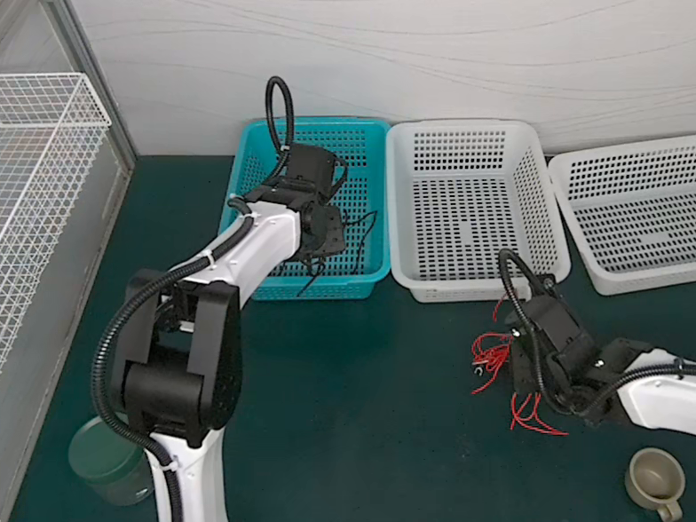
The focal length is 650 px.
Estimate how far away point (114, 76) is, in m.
1.12
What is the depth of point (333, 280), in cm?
92.3
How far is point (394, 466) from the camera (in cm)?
87.0
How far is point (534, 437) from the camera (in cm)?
90.4
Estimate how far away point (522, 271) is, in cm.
79.5
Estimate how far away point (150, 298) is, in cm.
54.3
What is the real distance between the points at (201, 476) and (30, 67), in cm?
69.6
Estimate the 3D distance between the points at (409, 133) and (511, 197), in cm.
21.8
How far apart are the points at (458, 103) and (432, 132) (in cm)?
8.5
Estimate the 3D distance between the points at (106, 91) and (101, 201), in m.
0.20
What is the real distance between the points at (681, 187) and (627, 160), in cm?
12.2
